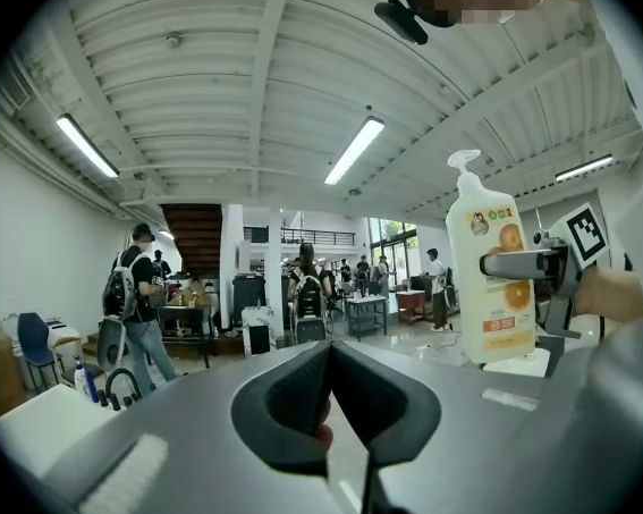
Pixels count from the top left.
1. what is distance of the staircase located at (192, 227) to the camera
About 10.8 feet
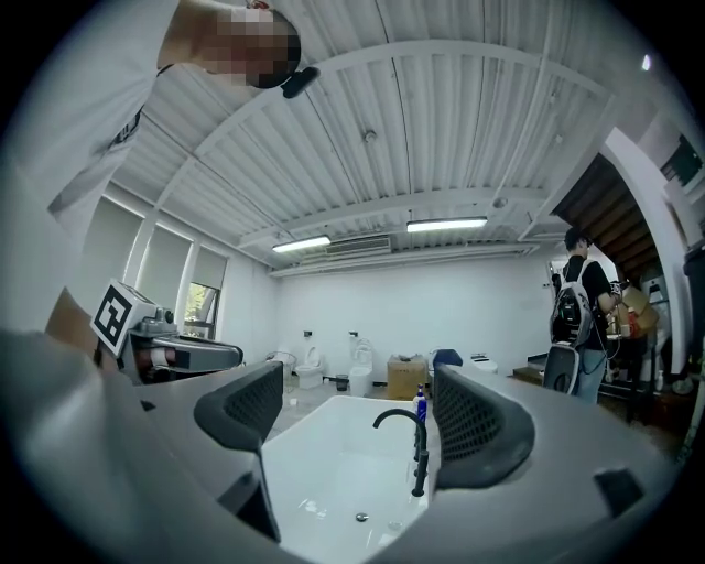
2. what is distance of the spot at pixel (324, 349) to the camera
About 11.7 feet
